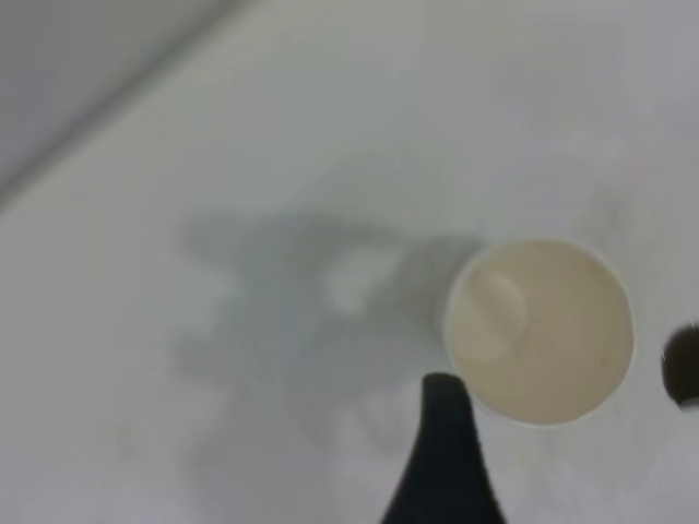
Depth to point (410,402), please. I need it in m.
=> The camera is 0.446 m from point (410,402).
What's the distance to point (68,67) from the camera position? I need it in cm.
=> About 43.2 cm.
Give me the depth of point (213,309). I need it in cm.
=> Its depth is about 43.9 cm.
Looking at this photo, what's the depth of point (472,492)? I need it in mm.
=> Around 88 mm.
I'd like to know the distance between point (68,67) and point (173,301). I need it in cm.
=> My estimate is 16.4 cm.
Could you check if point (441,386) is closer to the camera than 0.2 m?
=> Yep.
